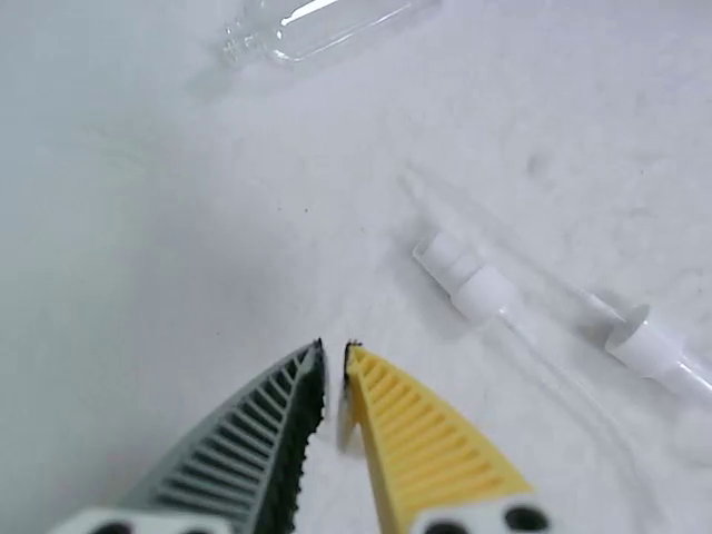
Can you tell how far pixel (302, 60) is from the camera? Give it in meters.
Around 0.223 meters.

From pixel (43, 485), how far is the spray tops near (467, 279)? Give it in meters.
Around 0.183 meters.

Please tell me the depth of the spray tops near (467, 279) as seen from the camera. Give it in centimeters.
Around 19.8 centimeters.

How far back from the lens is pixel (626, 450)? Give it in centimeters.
Around 18.5 centimeters.

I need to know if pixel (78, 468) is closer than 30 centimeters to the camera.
Yep.

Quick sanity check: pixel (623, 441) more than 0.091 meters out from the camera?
Yep.

